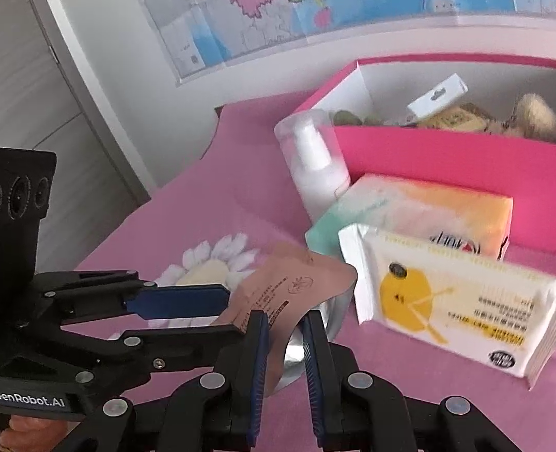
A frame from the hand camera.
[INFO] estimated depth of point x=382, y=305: 18.6cm
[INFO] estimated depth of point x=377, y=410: 6.4cm
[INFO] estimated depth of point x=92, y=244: 137.1cm
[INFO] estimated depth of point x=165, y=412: 6.3cm
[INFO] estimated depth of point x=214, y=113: 77.8cm
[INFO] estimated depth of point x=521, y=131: 17.9cm
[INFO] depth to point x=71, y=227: 127.9cm
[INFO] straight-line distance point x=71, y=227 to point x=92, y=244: 14.3cm
